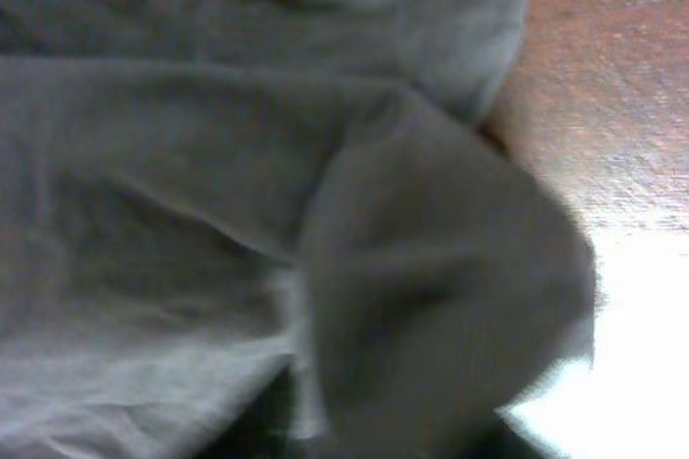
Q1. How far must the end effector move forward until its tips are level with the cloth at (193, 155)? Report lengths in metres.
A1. 0.046 metres

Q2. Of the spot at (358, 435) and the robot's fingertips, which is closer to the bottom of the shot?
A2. the spot at (358, 435)

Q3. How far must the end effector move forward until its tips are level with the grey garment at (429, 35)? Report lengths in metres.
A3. 0.049 metres

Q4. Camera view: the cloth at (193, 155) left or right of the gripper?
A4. left

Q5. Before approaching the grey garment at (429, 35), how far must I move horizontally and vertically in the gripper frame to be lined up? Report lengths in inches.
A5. right: 0.6 inches, up: 2.7 inches

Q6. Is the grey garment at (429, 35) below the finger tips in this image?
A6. no

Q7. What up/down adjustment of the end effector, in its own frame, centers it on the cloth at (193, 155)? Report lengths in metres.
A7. up: 0.037 metres

